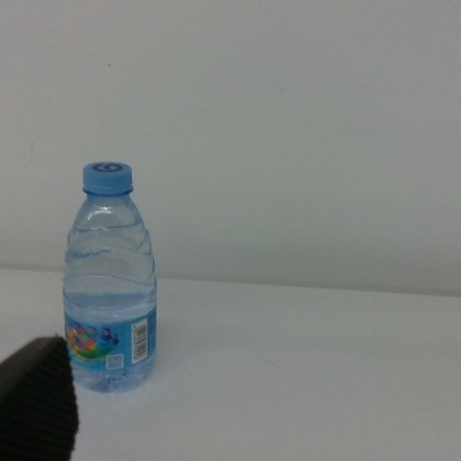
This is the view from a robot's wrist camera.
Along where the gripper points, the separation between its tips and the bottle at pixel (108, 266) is 28 centimetres.
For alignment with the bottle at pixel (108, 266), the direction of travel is left.
